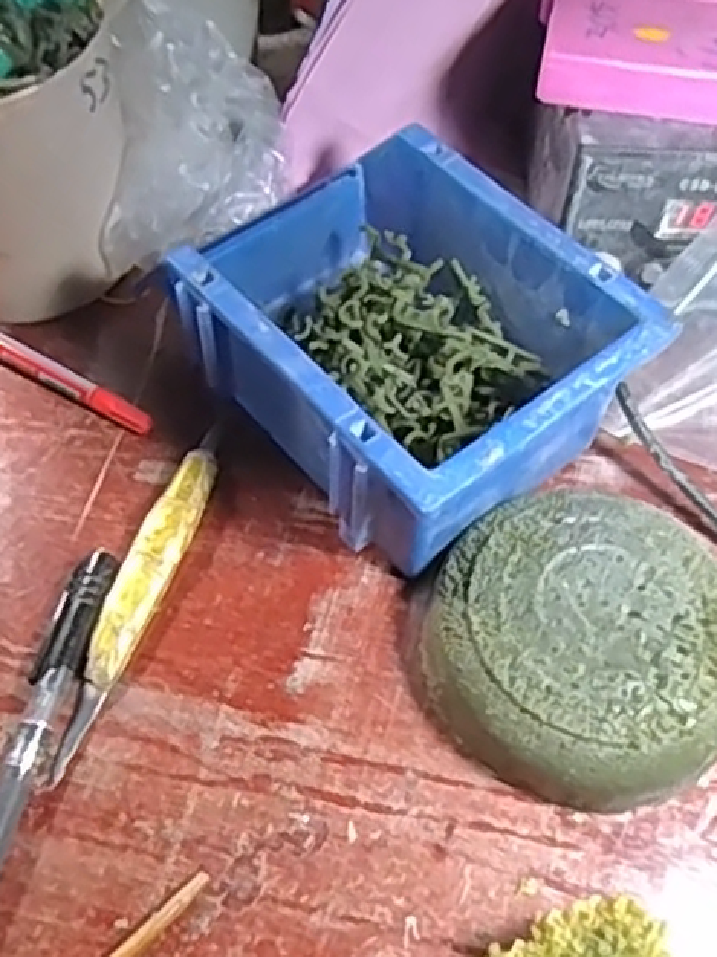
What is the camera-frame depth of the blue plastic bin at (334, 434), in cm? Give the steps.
Opposite edges: (294, 196), (542, 483)
Actual size across the view ≈ 14.7 cm
Apparent size = √((542 − 294)² + (483 − 196)²) = 379 px
Focal length ≈ 970 px
Depth = focal length × actual size ÷ apparent size = 970 × 14.7 ÷ 379 = 37.6 cm
